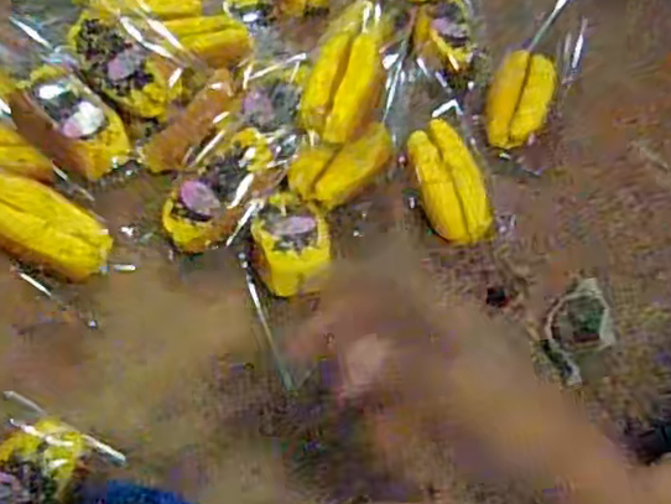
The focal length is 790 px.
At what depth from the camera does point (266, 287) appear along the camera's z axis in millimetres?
679

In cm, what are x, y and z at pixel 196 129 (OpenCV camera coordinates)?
(-13.1, -11.6, 73.7)

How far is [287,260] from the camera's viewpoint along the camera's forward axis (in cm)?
67.4

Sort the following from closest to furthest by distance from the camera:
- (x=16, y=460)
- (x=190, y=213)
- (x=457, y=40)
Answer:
(x=16, y=460), (x=190, y=213), (x=457, y=40)

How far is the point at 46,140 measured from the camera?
70.3 centimetres

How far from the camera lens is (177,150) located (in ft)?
2.39

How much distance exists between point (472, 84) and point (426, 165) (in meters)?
0.16

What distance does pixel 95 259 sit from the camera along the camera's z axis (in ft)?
2.27

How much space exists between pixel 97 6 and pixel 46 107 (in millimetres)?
130

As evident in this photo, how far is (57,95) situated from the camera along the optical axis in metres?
0.71

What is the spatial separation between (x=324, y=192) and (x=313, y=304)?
0.11 meters

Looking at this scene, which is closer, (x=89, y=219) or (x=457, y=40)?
(x=89, y=219)

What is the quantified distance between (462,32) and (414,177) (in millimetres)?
218

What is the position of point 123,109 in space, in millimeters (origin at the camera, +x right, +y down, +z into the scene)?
(-194, -130, 711)

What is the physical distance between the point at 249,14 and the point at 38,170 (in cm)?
28.9

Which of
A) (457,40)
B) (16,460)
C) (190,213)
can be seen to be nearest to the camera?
(16,460)

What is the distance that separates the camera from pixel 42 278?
682mm

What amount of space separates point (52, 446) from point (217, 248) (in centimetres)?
21.2

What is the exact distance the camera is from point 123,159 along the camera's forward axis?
0.72 m

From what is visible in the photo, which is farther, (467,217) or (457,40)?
(457,40)

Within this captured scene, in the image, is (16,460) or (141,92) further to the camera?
(141,92)

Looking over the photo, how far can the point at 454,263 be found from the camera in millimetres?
740

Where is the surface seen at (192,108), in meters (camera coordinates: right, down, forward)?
(-0.135, -0.135, 0.735)
